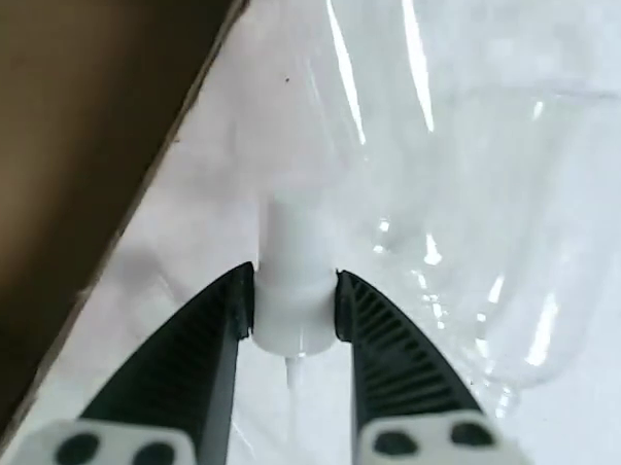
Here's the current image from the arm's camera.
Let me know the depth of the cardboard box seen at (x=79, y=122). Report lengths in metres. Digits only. 0.141
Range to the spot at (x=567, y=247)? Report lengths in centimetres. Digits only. 17.5
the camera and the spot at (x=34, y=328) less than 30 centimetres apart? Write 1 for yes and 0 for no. 1
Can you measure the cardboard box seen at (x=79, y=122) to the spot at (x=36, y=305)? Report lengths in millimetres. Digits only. 61
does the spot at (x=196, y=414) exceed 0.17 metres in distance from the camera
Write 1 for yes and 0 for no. 0
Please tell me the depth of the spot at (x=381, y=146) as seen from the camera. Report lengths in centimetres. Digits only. 15.6
